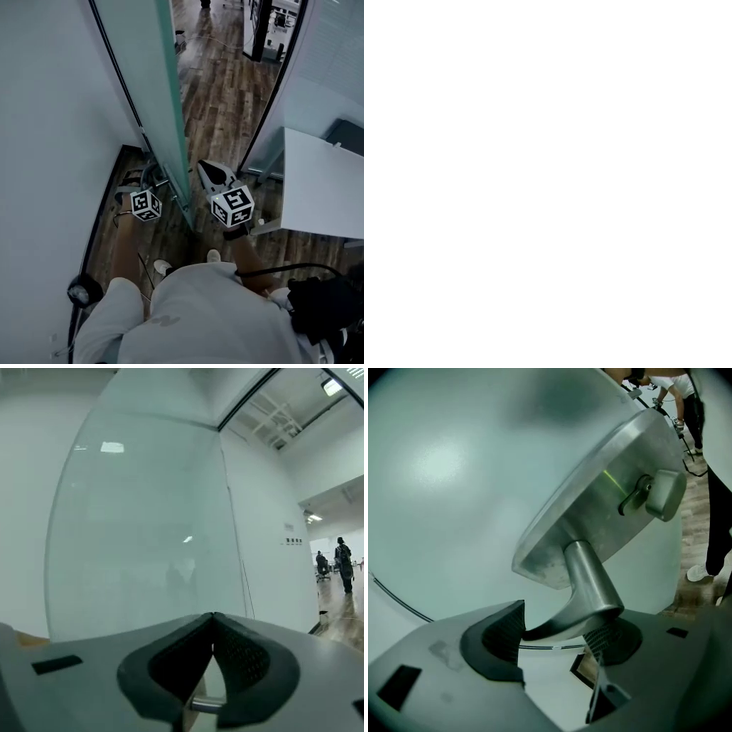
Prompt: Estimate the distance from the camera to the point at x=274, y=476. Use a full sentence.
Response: Seen from the camera, the point at x=274, y=476 lies at a depth of 1.71 m.

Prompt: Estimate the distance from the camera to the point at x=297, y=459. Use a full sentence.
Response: The camera is separated from the point at x=297, y=459 by 1.74 m.

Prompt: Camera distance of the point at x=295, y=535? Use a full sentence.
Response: The camera depth at the point at x=295, y=535 is 1.68 m.

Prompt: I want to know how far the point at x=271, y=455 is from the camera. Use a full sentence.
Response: The photo places the point at x=271, y=455 at a depth of 1.83 m.

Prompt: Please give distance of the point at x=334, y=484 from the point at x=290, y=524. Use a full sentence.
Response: The straight-line distance between the point at x=334, y=484 and the point at x=290, y=524 is 0.95 m.

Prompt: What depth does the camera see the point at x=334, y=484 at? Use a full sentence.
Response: By my estimate, the point at x=334, y=484 is 1.31 m from the camera.

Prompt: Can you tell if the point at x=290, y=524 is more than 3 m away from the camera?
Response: No.

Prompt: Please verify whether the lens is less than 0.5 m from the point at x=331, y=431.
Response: No.

